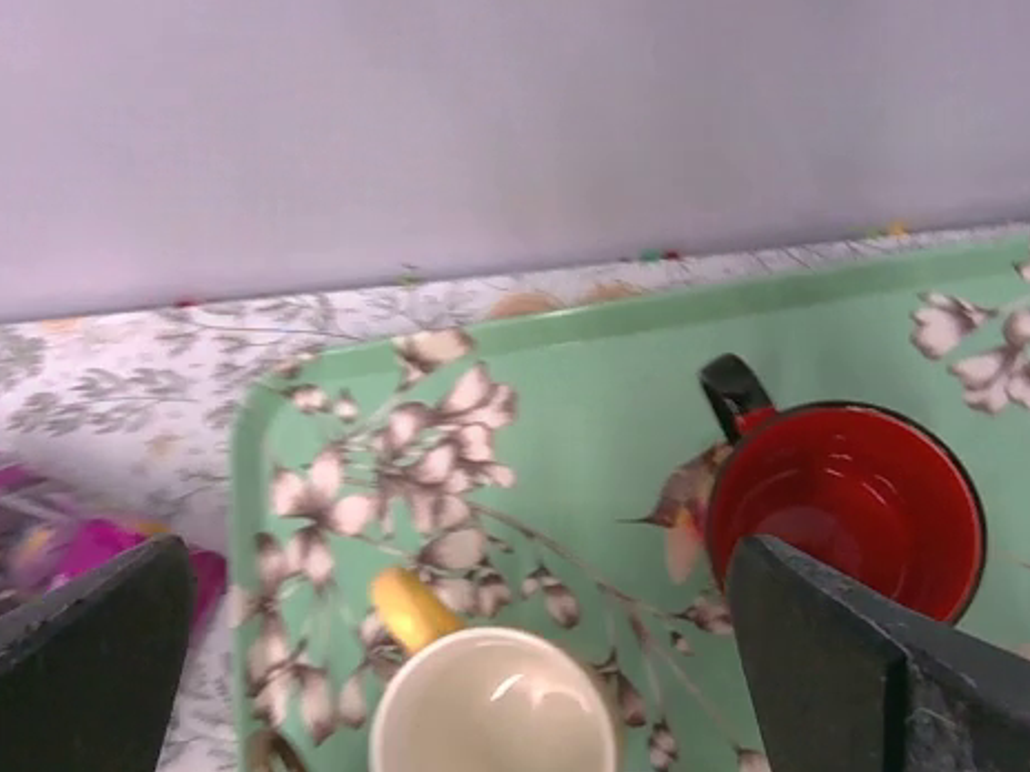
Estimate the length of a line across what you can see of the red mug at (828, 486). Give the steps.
Physical span ≈ 8.3 cm
Opposite edges: (720, 469), (983, 512)
Apparent span = √((983 − 720)² + (512 − 469)²) = 266 px
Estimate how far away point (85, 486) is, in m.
0.488
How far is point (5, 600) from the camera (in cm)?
39.9
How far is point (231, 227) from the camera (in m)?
0.429
